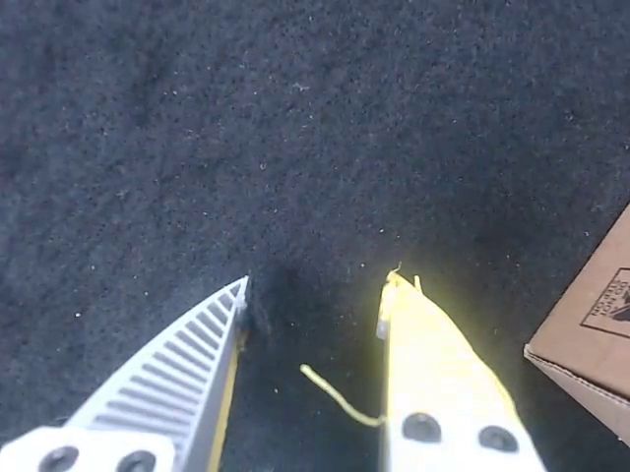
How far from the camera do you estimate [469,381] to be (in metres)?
0.087

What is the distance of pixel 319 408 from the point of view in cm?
13.6

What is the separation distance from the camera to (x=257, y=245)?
134mm

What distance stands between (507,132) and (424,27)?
0.042m

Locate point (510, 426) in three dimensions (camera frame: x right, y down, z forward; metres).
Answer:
(0.035, 0.034, 0.077)

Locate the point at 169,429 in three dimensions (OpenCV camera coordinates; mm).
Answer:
(-23, 35, 78)

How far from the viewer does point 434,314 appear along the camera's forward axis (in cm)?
10.8

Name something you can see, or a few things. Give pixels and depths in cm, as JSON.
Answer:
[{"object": "box", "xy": [591, 324], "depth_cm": 12.1}]

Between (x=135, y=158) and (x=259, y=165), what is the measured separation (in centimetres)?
3.6

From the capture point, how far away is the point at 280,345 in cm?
13.4

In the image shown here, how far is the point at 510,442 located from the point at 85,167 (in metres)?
0.123

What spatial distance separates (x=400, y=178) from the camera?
139 millimetres

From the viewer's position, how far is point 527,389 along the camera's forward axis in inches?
5.57

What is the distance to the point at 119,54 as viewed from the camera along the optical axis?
0.130 m

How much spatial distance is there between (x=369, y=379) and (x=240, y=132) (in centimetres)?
8.5
